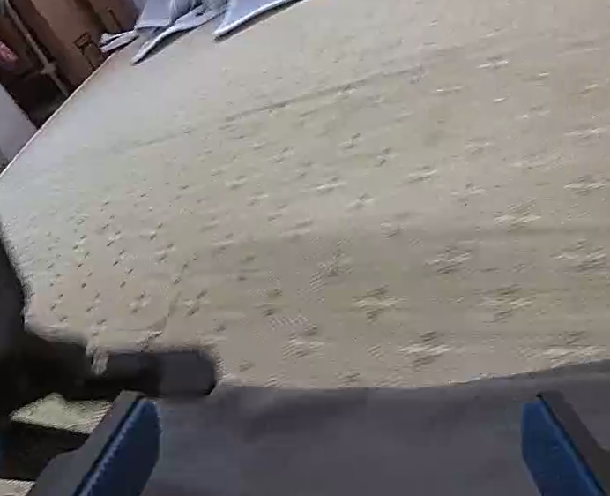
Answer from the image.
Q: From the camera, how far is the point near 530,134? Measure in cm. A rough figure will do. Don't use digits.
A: Twenty-eight centimetres.
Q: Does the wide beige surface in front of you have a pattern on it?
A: Yes, it does.
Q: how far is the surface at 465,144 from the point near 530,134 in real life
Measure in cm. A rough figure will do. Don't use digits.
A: Four centimetres.
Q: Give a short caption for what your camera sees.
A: Gripper with grey fabric over a beige surface
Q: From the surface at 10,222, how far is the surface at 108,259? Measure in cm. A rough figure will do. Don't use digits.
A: Thirty-five centimetres.
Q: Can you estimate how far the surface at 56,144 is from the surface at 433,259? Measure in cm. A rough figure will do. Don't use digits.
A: Seventy-seven centimetres.
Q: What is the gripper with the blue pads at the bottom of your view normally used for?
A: It is normally used for grasping and holding objects.
